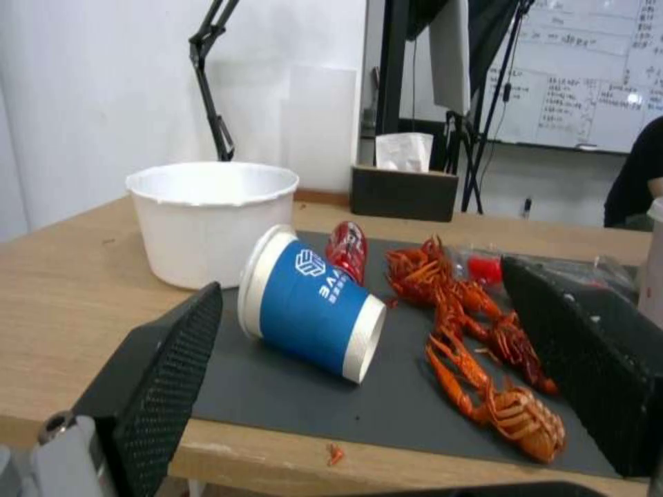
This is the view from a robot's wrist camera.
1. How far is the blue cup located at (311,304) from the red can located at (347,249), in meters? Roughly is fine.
0.10 meters
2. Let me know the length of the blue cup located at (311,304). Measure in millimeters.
130 millimeters
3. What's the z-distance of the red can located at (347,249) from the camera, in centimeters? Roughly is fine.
37 centimeters
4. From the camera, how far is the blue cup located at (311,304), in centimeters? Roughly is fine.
28 centimeters
